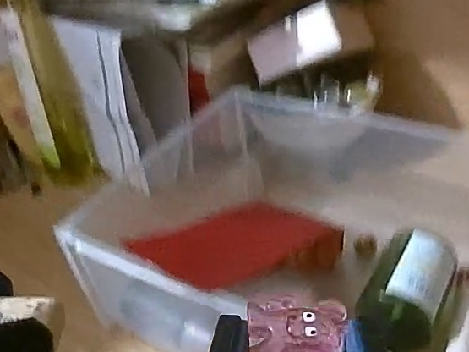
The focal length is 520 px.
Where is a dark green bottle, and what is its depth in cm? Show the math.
Position in the image: (406, 290)
Edge pixels: (373, 271), (443, 306)
Apparent size = √((443 − 373)² + (306 − 271)²) = 78 px
Physical size ≈ 3.8 cm
Distance = focal length × physical size / apparent size = 520 × 3.8 / 78 = 25.3 cm
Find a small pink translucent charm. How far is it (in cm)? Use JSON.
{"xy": [289, 328], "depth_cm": 13.0}
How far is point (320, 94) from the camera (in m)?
0.37
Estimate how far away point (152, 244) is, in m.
0.23
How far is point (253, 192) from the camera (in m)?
0.37
